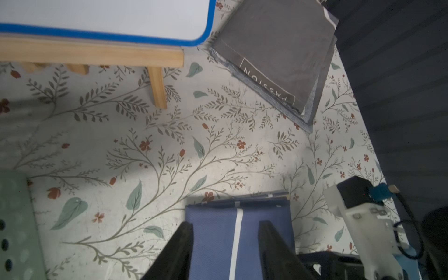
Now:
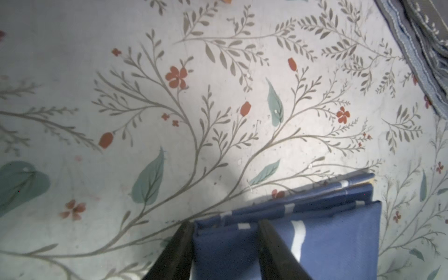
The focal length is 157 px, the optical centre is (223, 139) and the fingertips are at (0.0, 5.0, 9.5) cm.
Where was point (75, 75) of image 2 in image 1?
[98, 154]
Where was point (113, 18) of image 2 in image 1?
[113, 127]
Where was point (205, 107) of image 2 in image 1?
[160, 156]
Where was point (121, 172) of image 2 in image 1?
[121, 195]
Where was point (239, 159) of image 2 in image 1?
[183, 179]
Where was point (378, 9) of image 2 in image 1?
[250, 88]
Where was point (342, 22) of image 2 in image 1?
[229, 99]
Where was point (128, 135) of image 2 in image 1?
[123, 176]
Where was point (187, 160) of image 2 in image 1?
[154, 184]
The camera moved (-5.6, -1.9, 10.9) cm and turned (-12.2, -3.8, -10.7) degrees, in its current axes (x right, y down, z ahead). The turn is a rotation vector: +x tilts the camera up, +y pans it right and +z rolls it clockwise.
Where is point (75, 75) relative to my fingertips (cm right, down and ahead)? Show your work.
Same point in image 1: (98, 154)
Lens distortion: small
Corrected for the turn = (98, 154) rotated by (12.2, 3.8, 10.7) degrees = (115, 99)
Shift in x = 115 − 75 = 40 px
Pixels from centre = 115 − 223 = -108 px
Depth = (focal length × move right − pixels from centre × move ahead) ÷ shift = (157 × (-5.6) − (-108) × 10.9) ÷ 40 = (-879.2 − (-1177.2)) ÷ 40 = 298 ÷ 40 = 7.5 cm
Right of the camera ≈ -7.1 cm
Down from the camera ≈ -2.9 cm
Offset = (right, down, depth) − fingertips = (-7.1, -2.9, 7.5) − (0.0, 5.0, 9.5) = (-7.1, -7.9, -2.0) cm
Between the fingers? no
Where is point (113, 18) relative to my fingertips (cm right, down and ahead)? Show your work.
Same point in image 1: (113, 127)
Lens distortion: small, but non-square pixels can throw off triangulation
Depth by eye ≈ 8.4 cm
Right of the camera ≈ -5.9 cm
Down from the camera ≈ -6.1 cm
Offset = (right, down, depth) − fingertips = (-5.9, -6.1, 8.4) − (0.0, 5.0, 9.5) = (-5.9, -11.1, -1.1) cm
Between the fingers? no
